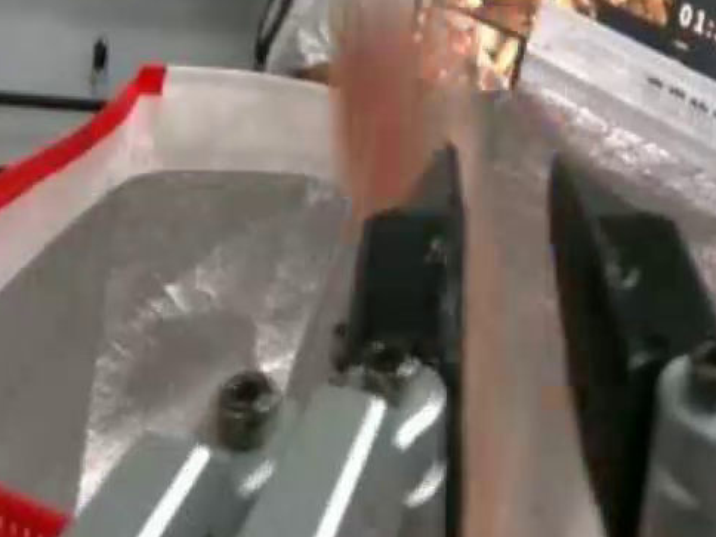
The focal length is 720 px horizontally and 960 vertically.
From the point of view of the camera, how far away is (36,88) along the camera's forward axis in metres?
2.785

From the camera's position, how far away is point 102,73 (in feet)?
9.500

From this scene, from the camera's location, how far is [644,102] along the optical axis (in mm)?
299

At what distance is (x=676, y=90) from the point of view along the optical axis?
29.6cm

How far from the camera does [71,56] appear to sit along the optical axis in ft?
9.241

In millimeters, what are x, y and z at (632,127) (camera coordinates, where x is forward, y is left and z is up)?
(297, -118, 45)

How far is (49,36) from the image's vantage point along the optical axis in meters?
2.742

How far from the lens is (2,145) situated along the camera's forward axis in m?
2.765

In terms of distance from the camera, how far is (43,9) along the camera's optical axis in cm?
270.3

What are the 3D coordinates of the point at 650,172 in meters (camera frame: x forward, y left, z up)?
(0.291, -0.123, 0.030)
